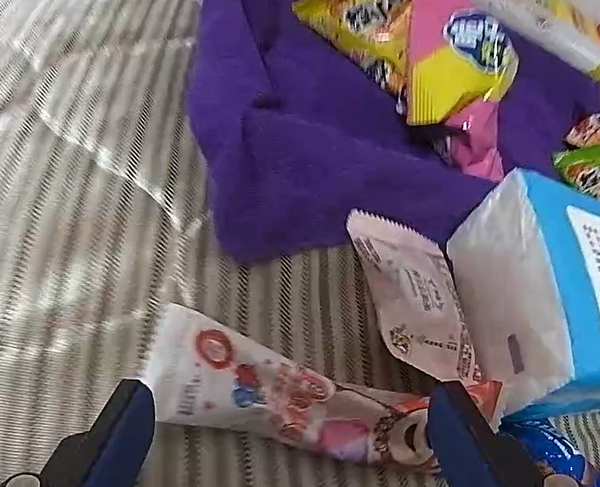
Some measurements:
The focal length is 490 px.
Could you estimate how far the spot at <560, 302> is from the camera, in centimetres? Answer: 15 cm or so.
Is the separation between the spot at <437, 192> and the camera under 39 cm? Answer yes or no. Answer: Yes
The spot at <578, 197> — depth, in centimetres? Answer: Approximately 19 cm.
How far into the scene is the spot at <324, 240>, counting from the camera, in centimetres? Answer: I'd say 19 cm.
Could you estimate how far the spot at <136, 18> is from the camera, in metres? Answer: About 0.23 m from the camera.
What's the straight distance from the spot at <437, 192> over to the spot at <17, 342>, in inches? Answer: The distance is about 6 in.
